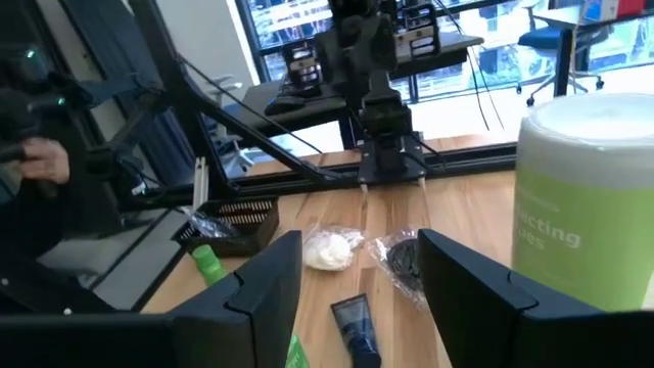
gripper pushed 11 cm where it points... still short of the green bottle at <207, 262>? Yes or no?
yes
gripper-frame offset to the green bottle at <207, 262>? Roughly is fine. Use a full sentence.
In the gripper frame, the offset from the fingertips to the green bottle at <207, 262> is 16 cm left, 17 cm down and 24 cm forward.
